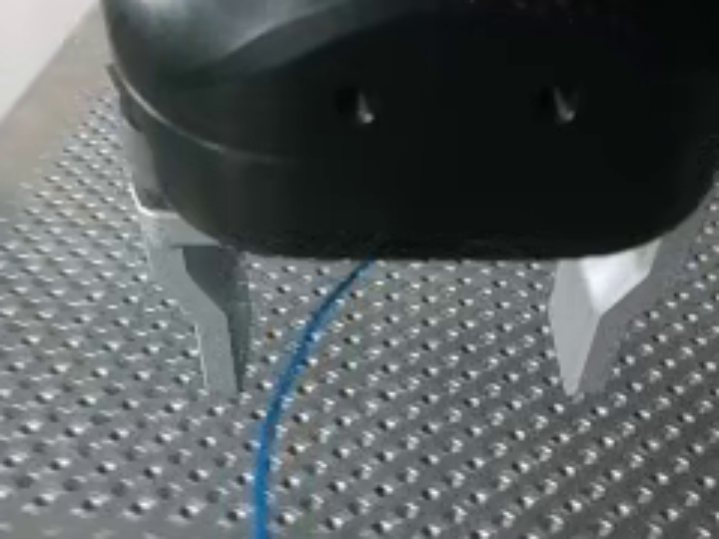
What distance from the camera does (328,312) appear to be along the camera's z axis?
48.0cm

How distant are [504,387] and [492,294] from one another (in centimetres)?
7.6

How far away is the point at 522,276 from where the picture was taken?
0.520 m

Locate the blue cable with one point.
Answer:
(265, 495)

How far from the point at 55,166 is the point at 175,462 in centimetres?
28.0

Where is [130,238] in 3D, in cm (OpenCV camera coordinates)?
(-13.4, -1.8, 53.3)

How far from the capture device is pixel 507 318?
1.599ft

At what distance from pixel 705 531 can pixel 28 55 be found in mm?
1329

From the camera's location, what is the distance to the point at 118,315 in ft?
1.545

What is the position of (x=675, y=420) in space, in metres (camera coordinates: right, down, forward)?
(0.148, 0.071, 0.428)

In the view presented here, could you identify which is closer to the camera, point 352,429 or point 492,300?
point 352,429

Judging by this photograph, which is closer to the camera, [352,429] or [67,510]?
[67,510]

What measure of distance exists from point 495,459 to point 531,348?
0.085m

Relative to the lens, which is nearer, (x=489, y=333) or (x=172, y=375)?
(x=172, y=375)

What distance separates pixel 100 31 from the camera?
2.606 ft

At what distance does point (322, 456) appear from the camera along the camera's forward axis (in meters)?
0.397

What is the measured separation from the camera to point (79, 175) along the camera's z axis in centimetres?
58.9

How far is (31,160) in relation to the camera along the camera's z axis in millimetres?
603
